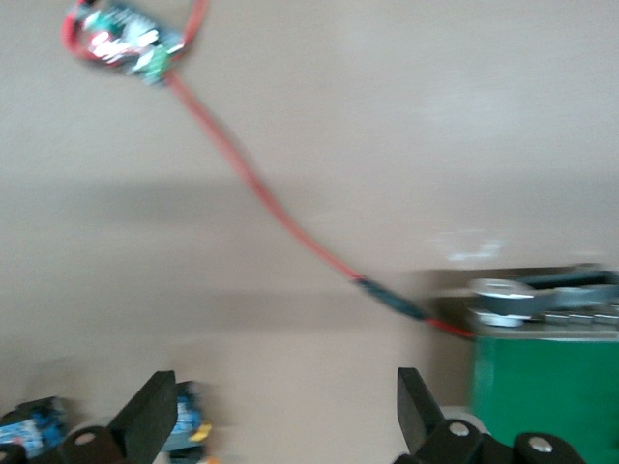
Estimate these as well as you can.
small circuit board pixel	(120,39)
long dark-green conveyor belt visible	no
